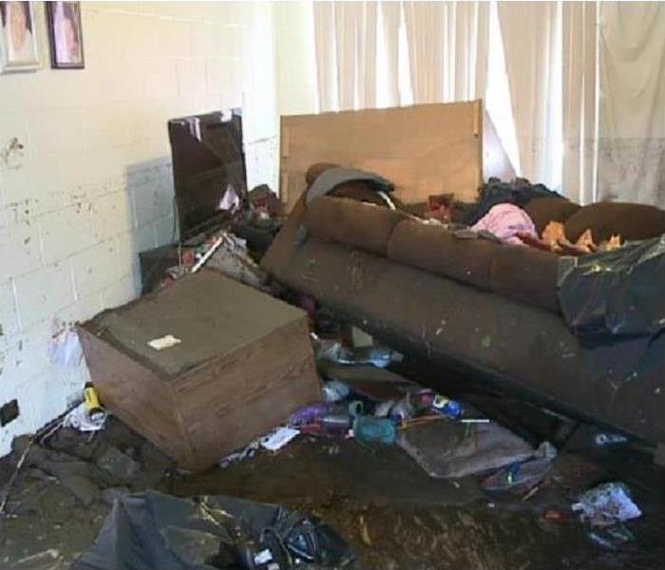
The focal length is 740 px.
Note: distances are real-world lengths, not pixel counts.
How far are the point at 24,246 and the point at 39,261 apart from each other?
0.11 meters

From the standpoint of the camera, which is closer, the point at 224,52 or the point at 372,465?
the point at 372,465

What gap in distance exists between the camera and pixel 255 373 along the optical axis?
267 centimetres

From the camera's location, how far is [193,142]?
3521 millimetres

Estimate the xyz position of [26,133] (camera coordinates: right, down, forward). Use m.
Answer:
(-1.16, -0.57, 2.79)

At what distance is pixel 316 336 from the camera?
3357 mm

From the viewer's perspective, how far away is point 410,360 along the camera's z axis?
320 cm

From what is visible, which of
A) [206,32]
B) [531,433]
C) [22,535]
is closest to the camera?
[22,535]

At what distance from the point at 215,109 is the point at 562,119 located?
219 cm

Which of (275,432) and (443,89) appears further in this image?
(443,89)

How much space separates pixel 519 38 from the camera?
15.3 feet

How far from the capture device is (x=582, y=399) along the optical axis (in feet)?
7.59

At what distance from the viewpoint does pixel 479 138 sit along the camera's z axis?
409 cm

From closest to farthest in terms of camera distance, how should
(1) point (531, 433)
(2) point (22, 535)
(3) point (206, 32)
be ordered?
1. (2) point (22, 535)
2. (1) point (531, 433)
3. (3) point (206, 32)

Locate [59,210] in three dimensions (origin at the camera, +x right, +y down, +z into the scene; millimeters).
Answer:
(-1112, -304, 2994)

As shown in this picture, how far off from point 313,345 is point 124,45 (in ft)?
5.42

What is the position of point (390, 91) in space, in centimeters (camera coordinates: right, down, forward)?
(40, -134, 509)

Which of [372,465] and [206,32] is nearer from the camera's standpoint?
[372,465]

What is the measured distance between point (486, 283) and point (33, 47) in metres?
1.90

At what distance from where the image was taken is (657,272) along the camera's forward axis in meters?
2.12

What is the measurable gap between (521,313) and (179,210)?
172 centimetres

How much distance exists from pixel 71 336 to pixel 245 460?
37.8 inches

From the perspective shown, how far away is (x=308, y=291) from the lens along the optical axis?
3453 mm
